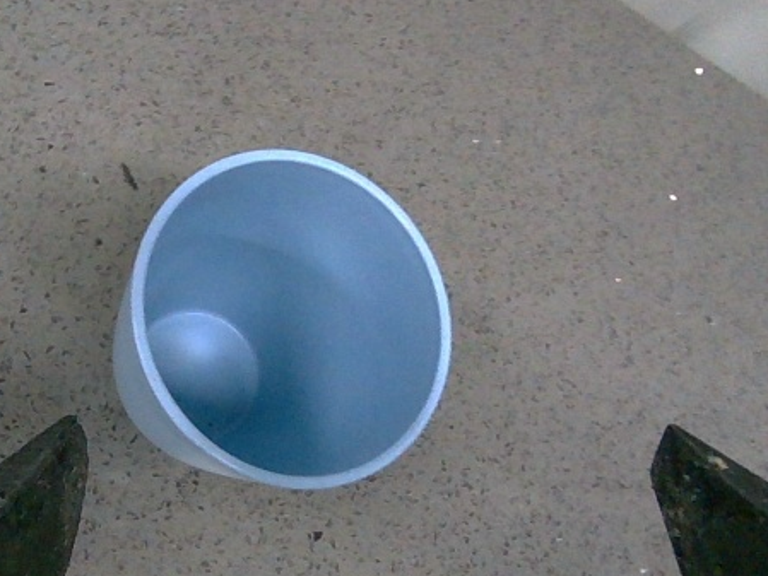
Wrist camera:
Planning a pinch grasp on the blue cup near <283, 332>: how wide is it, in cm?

Close to 7.7 centimetres.

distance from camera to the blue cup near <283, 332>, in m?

The depth is 0.239 metres.

